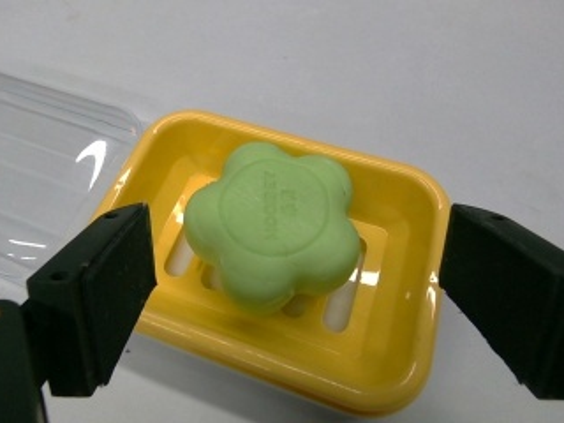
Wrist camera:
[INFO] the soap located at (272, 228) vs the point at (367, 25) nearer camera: the soap located at (272, 228)
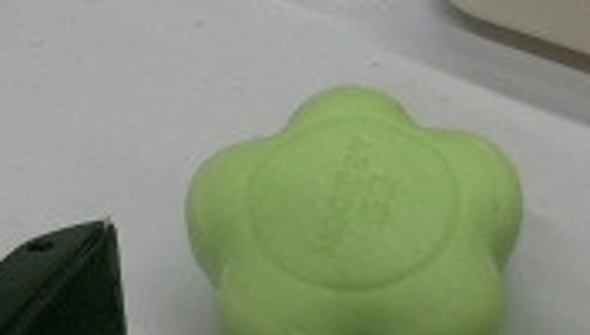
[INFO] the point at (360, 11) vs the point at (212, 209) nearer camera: the point at (212, 209)
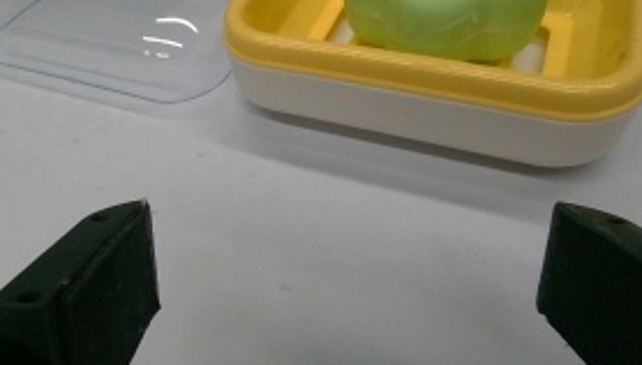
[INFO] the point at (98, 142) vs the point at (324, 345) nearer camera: the point at (324, 345)
